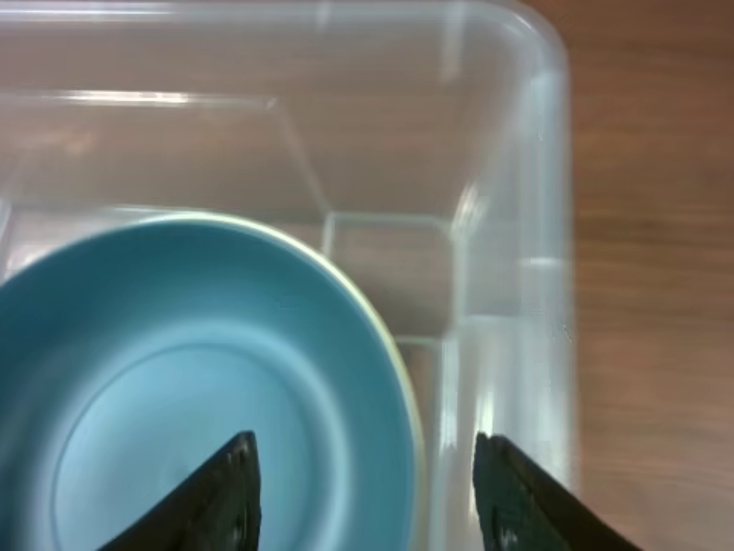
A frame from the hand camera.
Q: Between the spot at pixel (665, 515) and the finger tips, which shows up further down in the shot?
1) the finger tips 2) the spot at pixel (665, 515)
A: 2) the spot at pixel (665, 515)
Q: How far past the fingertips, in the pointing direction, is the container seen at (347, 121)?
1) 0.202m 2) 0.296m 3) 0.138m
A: 3) 0.138m
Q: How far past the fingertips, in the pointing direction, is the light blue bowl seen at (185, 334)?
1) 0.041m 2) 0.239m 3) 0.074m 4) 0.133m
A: 4) 0.133m
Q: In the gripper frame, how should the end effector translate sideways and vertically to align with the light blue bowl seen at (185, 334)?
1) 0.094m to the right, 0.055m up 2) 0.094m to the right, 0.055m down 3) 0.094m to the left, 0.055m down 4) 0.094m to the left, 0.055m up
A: 3) 0.094m to the left, 0.055m down
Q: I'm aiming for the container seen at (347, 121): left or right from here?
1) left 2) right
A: 1) left
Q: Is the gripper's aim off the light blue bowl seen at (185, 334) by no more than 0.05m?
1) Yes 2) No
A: 2) No
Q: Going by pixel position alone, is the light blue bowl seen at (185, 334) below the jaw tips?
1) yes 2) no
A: 2) no
